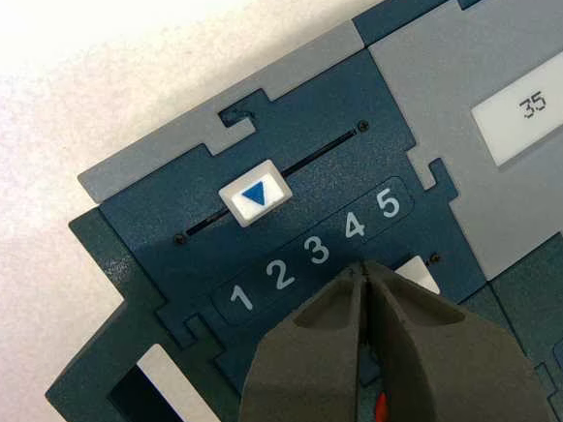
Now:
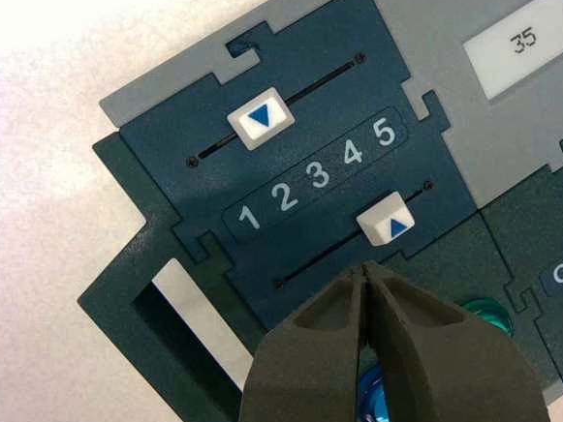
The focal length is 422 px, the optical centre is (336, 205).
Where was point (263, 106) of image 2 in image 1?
[258, 184]
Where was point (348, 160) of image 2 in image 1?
[349, 233]
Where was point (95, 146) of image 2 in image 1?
[72, 224]
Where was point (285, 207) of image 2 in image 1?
[281, 286]
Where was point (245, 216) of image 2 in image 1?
[237, 296]
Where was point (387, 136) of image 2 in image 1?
[391, 208]
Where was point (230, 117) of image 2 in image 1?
[222, 192]
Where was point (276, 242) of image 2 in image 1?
[271, 323]
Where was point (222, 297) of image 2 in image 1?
[210, 385]
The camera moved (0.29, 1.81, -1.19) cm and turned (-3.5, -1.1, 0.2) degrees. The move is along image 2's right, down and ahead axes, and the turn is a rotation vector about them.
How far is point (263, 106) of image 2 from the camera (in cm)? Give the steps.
Match in image 1: (258, 184)
Lens distortion: small
With the camera's turn undone = (258, 184) rotated by (3.5, 1.1, -0.2) degrees = (266, 158)
Parallax in y = 158 − 106 = 52 px
Pixels from centre = 158 − 205 = -47 px
Depth = (focal length × move down − pixels from centre × move ahead) / parallax = (422 × 1.81 − (-47) × (-1.19)) / 52 = (763.82 − 55.93) / 52 = 707.89 / 52 = 13.6 cm
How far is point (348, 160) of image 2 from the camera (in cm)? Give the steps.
Match in image 1: (349, 233)
Lens distortion: small
With the camera's turn undone = (349, 233) rotated by (3.5, 1.1, -0.2) degrees = (357, 207)
Parallax in y = 207 − 160 = 47 px
Pixels from centre = 207 − 205 = 2 px
Depth = (focal length × move down − pixels from centre × move ahead) / parallax = (422 × 1.81 − 2 × (-1.19)) / 47 = (763.82 − (-2.38)) / 47 = 766.2 / 47 = 16.3 cm
